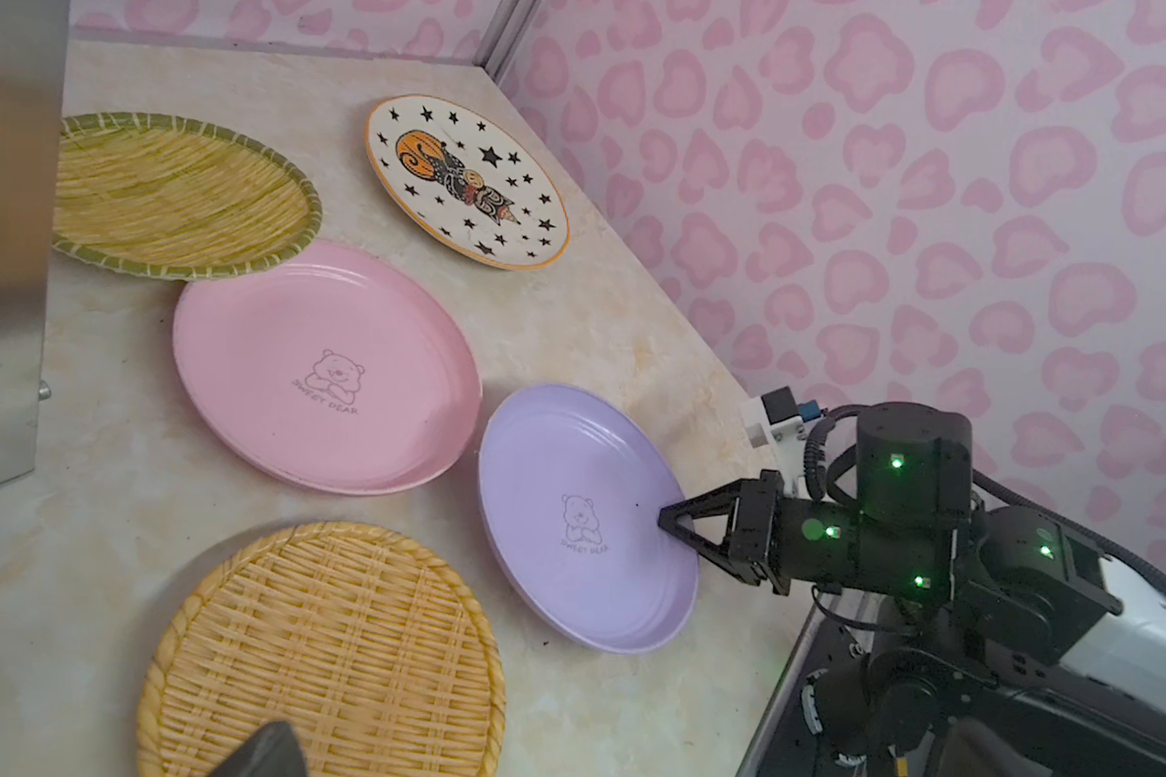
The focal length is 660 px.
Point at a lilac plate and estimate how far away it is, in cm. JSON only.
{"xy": [577, 479], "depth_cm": 54.2}
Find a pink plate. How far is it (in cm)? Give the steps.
Position in the image: (328, 364)
Opposite edges: (203, 418), (460, 331)
Size in pixels = sqrt((460 - 203)^2 + (418 - 331)^2) = 271 px
Physical size: about 19.4 cm
Distance from the camera = focal length * physical size / size in pixels = 660 * 19.4 / 271 = 47.2 cm
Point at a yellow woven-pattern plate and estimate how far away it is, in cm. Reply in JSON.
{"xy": [335, 635], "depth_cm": 36.2}
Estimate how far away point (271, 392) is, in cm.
42.4
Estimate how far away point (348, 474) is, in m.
0.425
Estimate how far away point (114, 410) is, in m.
0.368
